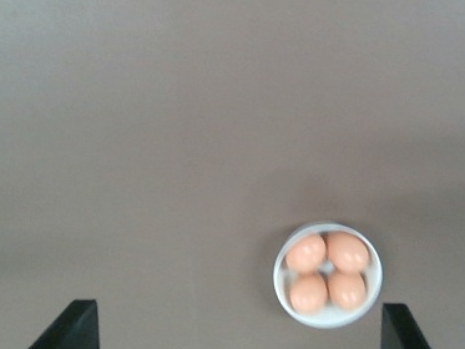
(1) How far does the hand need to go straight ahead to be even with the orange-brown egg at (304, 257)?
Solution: ~34.3 cm.
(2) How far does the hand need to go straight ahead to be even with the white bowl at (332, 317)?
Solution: ~35.5 cm.
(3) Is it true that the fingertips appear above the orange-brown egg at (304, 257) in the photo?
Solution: No.
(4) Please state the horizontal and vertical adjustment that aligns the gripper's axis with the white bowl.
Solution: Right: 7.7 cm, down: 18.3 cm.
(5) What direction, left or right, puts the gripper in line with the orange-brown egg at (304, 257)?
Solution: Right.
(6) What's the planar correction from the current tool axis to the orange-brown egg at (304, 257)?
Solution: Right: 4.5 cm, down: 10.9 cm.
